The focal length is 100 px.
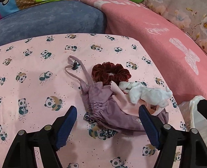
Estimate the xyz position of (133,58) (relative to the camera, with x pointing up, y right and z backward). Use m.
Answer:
(0.081, 0.094, -0.305)

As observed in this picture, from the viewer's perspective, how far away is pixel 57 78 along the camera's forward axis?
20.9cm

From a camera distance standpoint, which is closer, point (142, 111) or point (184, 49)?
point (142, 111)

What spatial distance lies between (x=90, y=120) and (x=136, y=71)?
182mm

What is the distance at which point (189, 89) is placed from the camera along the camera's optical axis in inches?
12.60

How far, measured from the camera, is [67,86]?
20.5 cm

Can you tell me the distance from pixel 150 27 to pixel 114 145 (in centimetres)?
47.6

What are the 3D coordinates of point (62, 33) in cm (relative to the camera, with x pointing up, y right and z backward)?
(24.3, -20.4, -42.9)

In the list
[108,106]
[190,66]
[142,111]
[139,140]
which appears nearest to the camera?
[142,111]

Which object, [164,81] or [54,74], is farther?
[164,81]

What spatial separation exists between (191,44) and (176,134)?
2.715 ft

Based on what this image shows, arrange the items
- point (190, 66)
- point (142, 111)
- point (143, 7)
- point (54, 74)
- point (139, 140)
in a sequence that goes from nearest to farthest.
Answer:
point (142, 111)
point (139, 140)
point (54, 74)
point (190, 66)
point (143, 7)

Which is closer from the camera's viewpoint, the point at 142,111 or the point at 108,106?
the point at 142,111

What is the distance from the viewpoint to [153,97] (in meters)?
0.143

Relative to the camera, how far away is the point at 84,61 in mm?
251

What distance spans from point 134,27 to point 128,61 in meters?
0.239

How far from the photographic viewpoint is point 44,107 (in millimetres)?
170

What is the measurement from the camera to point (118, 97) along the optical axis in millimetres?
153

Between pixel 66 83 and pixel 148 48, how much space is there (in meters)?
0.373

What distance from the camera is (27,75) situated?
0.641ft

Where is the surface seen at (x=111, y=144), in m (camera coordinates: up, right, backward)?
(-0.111, 0.013, -0.163)

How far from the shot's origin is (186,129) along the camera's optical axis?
205mm

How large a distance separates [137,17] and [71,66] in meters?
0.450
